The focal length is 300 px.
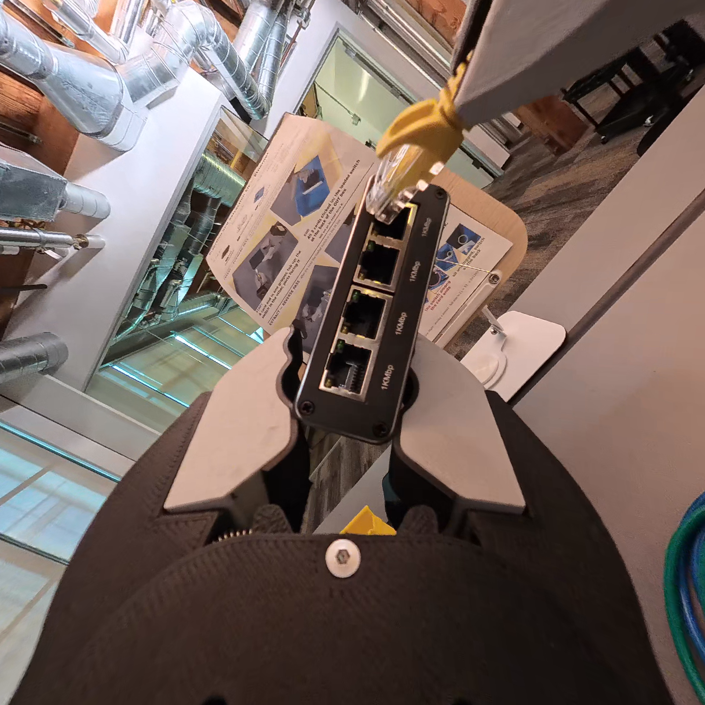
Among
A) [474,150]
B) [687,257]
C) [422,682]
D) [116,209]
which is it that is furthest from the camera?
[474,150]

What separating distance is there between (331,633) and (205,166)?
4.176 meters

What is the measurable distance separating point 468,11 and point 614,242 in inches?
19.49

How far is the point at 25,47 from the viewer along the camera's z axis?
145.3 centimetres

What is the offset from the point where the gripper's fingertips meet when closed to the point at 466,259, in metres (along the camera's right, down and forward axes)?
(0.140, -0.105, 0.217)

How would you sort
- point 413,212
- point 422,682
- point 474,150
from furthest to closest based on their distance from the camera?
point 474,150, point 413,212, point 422,682

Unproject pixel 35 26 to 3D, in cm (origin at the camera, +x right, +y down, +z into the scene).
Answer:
(-205.0, -210.9, 191.4)

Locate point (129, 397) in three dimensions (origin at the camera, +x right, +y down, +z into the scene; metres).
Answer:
(-2.349, 0.474, 3.115)

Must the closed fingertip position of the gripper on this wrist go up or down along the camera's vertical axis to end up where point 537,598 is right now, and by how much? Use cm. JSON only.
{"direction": "down", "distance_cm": 4.7}

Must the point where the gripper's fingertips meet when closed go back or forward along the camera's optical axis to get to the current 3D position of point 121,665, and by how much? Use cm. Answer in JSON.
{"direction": "back", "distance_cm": 10.4}

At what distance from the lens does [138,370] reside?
162.26 inches

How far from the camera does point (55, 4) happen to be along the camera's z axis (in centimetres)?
144.1

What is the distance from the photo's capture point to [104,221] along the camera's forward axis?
95.35 inches

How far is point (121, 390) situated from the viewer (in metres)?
3.096

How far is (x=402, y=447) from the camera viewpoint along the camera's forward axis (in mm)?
73

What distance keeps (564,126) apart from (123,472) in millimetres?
4814

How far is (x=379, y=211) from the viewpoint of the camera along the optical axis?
0.090m

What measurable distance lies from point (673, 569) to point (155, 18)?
3463 mm

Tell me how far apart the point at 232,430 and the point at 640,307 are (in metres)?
0.433

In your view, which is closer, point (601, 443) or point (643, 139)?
point (601, 443)

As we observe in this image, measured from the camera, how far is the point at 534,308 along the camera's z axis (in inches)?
18.84

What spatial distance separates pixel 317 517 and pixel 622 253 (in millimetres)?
2731

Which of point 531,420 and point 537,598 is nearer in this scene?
point 537,598

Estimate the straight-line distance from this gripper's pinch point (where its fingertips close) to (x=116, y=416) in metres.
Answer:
3.529

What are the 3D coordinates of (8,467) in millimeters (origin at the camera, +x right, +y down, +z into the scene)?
(-2777, 932, 2386)

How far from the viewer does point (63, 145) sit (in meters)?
2.278

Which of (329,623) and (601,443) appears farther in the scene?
(601,443)
